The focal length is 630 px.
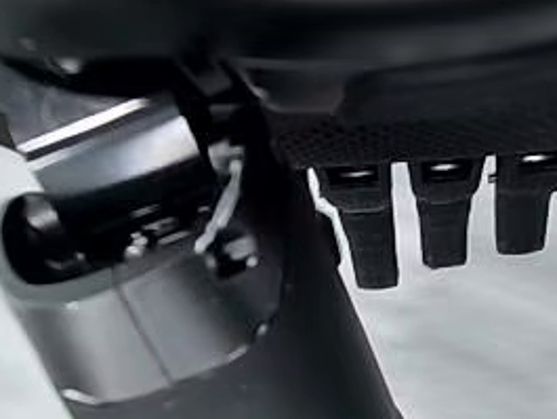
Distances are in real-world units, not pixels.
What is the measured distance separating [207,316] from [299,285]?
1.0 cm

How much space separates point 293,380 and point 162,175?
0.023 metres

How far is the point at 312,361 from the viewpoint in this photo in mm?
65

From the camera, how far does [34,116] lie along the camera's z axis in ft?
0.201

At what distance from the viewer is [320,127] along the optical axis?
67 mm

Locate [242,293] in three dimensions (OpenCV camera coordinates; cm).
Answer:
(-0.3, 0.8, 6.1)

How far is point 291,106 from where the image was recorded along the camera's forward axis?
63mm

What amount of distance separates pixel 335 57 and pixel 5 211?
0.038m

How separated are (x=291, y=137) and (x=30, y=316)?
3.1 cm

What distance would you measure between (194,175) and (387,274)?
0.347 feet

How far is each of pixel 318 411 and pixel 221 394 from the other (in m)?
0.011

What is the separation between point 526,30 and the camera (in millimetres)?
51

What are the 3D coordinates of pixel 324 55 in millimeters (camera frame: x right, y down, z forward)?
(4, -12, 55)

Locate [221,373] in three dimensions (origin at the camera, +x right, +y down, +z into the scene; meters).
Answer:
(-0.006, 0.016, 0.061)

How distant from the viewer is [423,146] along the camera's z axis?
0.234 ft

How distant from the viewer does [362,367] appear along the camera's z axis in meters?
0.073

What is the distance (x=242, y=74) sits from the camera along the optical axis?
0.059 metres

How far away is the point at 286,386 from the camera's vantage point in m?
0.063
